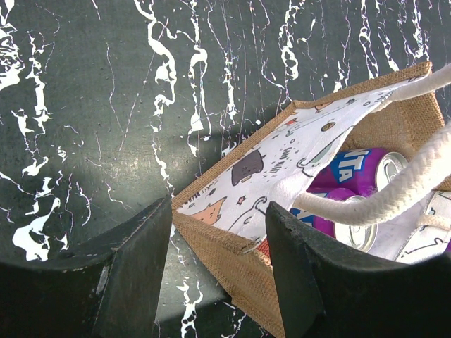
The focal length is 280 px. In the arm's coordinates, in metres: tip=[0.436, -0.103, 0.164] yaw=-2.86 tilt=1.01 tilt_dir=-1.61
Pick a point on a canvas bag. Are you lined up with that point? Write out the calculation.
Canvas bag: pixel (406, 123)
Going straight down, the gripper lands at: (154, 196)
Offset right in the picture: about 0.193 m
Offset up in the picture: about 0.068 m
Picture right, in the arm's axes = (cos(yaw), sin(yaw)) = (cos(-2.86), sin(-2.86)) = (-0.961, -0.278)
Picture up, in the arm's axes = (-sin(yaw), cos(yaw)) = (0.278, -0.961)
Move = offset right * picture right + offset up * picture up = 0.193 * (-0.961, -0.278) + 0.068 * (0.278, -0.961) = (-0.167, -0.119) m
New position = tip + move = (0.436, -0.103) + (-0.167, -0.119) = (0.269, -0.222) m
Length of the move = sqrt((-0.167)^2 + (-0.119)^2) = 0.205 m
Lined up (within 0.02 m)? 0.205 >= 0.02, so no
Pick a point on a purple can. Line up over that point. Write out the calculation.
Purple can: pixel (362, 170)
Going straight down, the gripper lands at: (154, 196)
Offset right in the picture: about 0.171 m
Offset up in the picture: about 0.026 m
Picture right, in the arm's axes = (cos(yaw), sin(yaw)) = (cos(-2.86), sin(-2.86)) = (-0.961, -0.278)
Picture up, in the arm's axes = (-sin(yaw), cos(yaw)) = (0.278, -0.961)
Move = offset right * picture right + offset up * picture up = 0.171 * (-0.961, -0.278) + 0.026 * (0.278, -0.961) = (-0.157, -0.073) m
New position = tip + move = (0.436, -0.103) + (-0.157, -0.073) = (0.279, -0.176) m
Length of the move = sqrt((-0.157)^2 + (-0.073)^2) = 0.173 m
Already lined up (within 0.02 m)? 0.173 >= 0.02, so no
